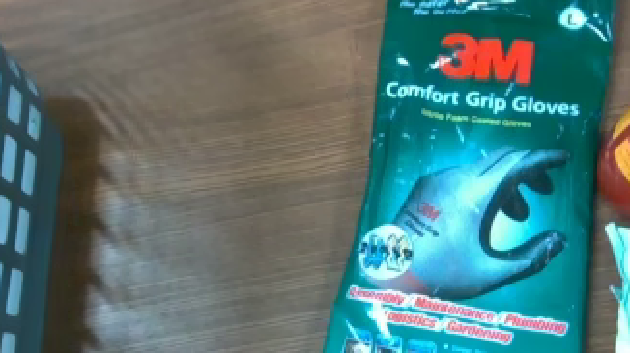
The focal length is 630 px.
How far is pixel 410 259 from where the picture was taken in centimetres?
34.7

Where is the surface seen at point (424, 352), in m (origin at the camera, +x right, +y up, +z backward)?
(0.058, -0.093, -0.328)

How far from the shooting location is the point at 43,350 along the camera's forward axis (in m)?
0.389

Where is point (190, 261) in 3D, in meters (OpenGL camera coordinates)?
(-0.078, -0.053, -0.392)

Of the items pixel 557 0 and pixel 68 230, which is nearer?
pixel 557 0

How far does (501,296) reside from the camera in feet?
1.091

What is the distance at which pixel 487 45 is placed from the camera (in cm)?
38.7

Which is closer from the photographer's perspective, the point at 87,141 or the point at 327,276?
the point at 327,276

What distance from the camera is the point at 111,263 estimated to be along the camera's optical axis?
0.402 m

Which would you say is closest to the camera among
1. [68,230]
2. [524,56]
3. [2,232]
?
[2,232]

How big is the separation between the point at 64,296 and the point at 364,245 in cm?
19.8

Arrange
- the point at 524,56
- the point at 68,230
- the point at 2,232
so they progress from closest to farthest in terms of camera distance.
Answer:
the point at 2,232 < the point at 524,56 < the point at 68,230

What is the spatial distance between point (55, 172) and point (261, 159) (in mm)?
141

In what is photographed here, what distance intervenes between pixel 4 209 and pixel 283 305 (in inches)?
6.54

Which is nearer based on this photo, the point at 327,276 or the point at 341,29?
the point at 327,276

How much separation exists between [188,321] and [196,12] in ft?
0.725

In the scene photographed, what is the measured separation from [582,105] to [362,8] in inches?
6.24

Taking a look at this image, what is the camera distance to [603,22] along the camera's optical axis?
37.7 centimetres

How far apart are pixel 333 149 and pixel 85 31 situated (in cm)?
21.5

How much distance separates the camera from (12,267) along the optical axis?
0.353 meters

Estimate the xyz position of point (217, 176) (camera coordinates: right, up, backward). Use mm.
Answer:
(-63, 0, -409)

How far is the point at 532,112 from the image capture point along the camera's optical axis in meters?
0.367

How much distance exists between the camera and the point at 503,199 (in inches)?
13.83
